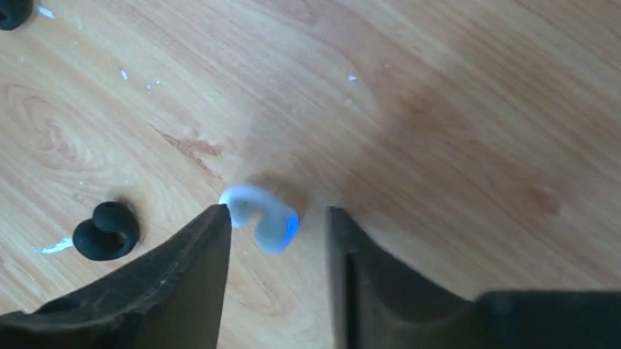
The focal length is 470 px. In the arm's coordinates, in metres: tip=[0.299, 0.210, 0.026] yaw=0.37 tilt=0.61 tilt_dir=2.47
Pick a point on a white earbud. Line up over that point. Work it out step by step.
White earbud: at (250, 200)
Going straight down, the gripper lands at: (290, 200)
Error right in the picture ≈ -0.015 m
Error up in the picture ≈ -0.002 m
Picture right, in the arm's axes = (cos(yaw), sin(yaw)) = (cos(0.37), sin(0.37)) = (0.932, 0.362)
Picture up, in the arm's axes = (-sin(yaw), cos(yaw)) = (-0.362, 0.932)
Move = error right × picture right + error up × picture up = -0.015 × (0.932, 0.362) + (-0.002) × (-0.362, 0.932) = (-0.013, -0.007) m
Target = tip + move = (0.299, 0.210) + (-0.013, -0.007) = (0.286, 0.203) m
Distance to move = √((-0.013)² + (-0.007)²) = 0.015 m
Lined up before moving (within 0.02 m)? 0.015 < 0.02, so yes
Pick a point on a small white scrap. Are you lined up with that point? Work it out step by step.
Small white scrap: at (45, 249)
Going straight down, the gripper lands at: (290, 200)
Error right in the picture ≈ -0.126 m
Error up in the picture ≈ -0.046 m
Picture right, in the arm's axes = (cos(yaw), sin(yaw)) = (cos(0.37), sin(0.37)) = (0.932, 0.362)
Picture up, in the arm's axes = (-sin(yaw), cos(yaw)) = (-0.362, 0.932)
Move = error right × picture right + error up × picture up = -0.126 × (0.932, 0.362) + (-0.046) × (-0.362, 0.932) = (-0.101, -0.088) m
Target = tip + move = (0.299, 0.210) + (-0.101, -0.088) = (0.198, 0.122) m
Distance to move = √((-0.101)² + (-0.088)²) = 0.134 m
Lined up (within 0.02 m)? 0.134 ≥ 0.02, so no
